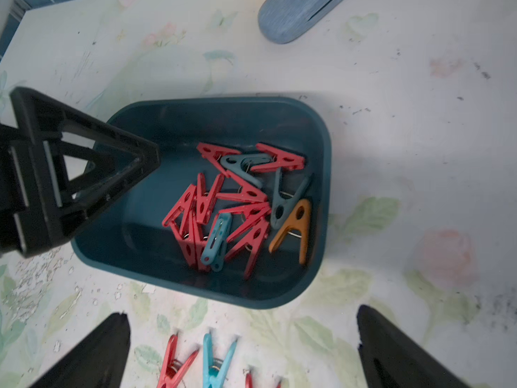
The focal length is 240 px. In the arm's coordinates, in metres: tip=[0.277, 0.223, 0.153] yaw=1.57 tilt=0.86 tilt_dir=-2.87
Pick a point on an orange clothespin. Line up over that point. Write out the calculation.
Orange clothespin: at (297, 221)
Spot straight below the gripper: (270, 303)
Gap right in the image ~ 0.020 m
Gap up in the image ~ 0.063 m
Image right, in the arm's axes = (cos(yaw), sin(yaw)) = (cos(1.57), sin(1.57)) = (0.001, 1.000)
Image up, in the arm's axes = (-sin(yaw), cos(yaw)) = (-1.000, 0.001)
Move = gap right * image right + gap up * image up = 0.020 * (0.001, 1.000) + 0.063 * (-1.000, 0.001) = (-0.063, 0.020) m
Target = tip + move = (0.277, 0.223) + (-0.063, 0.020) = (0.214, 0.243) m
Length of the move = sqrt((-0.063)**2 + 0.020**2) = 0.066 m
Lined up already (within 0.02 m)? 0.066 >= 0.02, so no
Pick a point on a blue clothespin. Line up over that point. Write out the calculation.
Blue clothespin: at (213, 375)
Spot straight below the gripper: (270, 303)
Gap right in the image ~ -0.064 m
Gap up in the image ~ -0.061 m
Image right, in the arm's axes = (cos(yaw), sin(yaw)) = (cos(1.57), sin(1.57)) = (0.001, 1.000)
Image up, in the arm's axes = (-sin(yaw), cos(yaw)) = (-1.000, 0.001)
Move = gap right * image right + gap up * image up = -0.064 * (0.001, 1.000) + (-0.061) * (-1.000, 0.001) = (0.061, -0.064) m
Target = tip + move = (0.277, 0.223) + (0.061, -0.064) = (0.338, 0.159) m
Length of the move = sqrt(0.061**2 + (-0.064)**2) = 0.088 m
Lined up already (within 0.02 m)? 0.088 >= 0.02, so no
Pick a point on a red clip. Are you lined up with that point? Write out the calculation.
Red clip: at (290, 161)
Spot straight below the gripper: (270, 303)
Gap right in the image ~ 0.017 m
Gap up in the image ~ 0.126 m
Image right, in the arm's axes = (cos(yaw), sin(yaw)) = (cos(1.57), sin(1.57)) = (0.001, 1.000)
Image up, in the arm's axes = (-sin(yaw), cos(yaw)) = (-1.000, 0.001)
Move = gap right * image right + gap up * image up = 0.017 * (0.001, 1.000) + 0.126 * (-1.000, 0.001) = (-0.126, 0.017) m
Target = tip + move = (0.277, 0.223) + (-0.126, 0.017) = (0.151, 0.240) m
Length of the move = sqrt((-0.126)**2 + 0.017**2) = 0.127 m
Lined up (within 0.02 m)? 0.127 >= 0.02, so no
